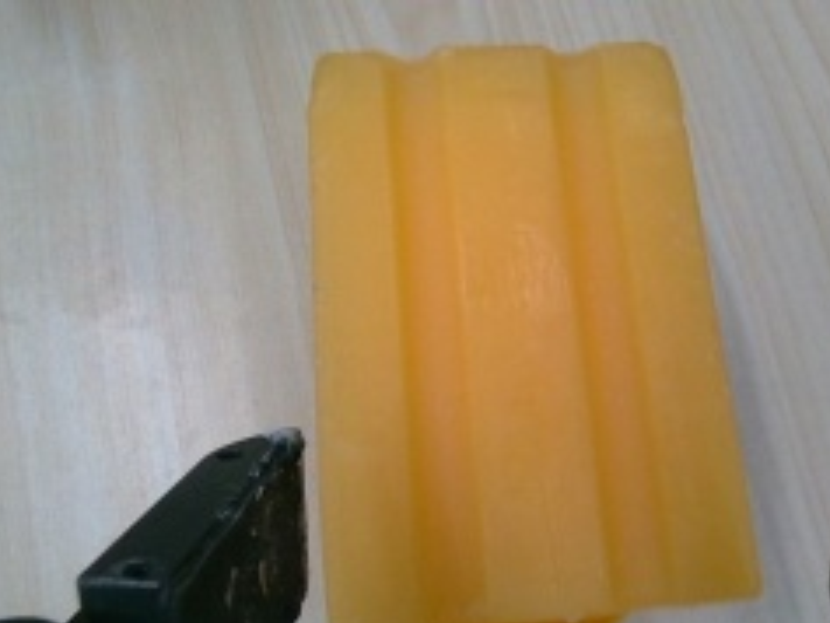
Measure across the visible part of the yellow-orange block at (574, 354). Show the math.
True size ≈ 6.9 cm
Edges: (316, 363), (718, 349)
Apparent size = sqrt((718 - 316)^2 + (363 - 349)^2) = 402 px
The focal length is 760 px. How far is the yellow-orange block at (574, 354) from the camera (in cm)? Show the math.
Depth = focal length * true size / apparent size = 760 * 6.9 / 402 = 13.0 cm
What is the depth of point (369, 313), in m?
0.131
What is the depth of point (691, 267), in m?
0.135
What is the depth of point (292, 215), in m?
0.227
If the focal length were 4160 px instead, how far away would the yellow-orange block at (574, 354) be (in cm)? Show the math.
Depth = focal length * true size / apparent size = 4160 * 6.9 / 402 = 71.4 cm
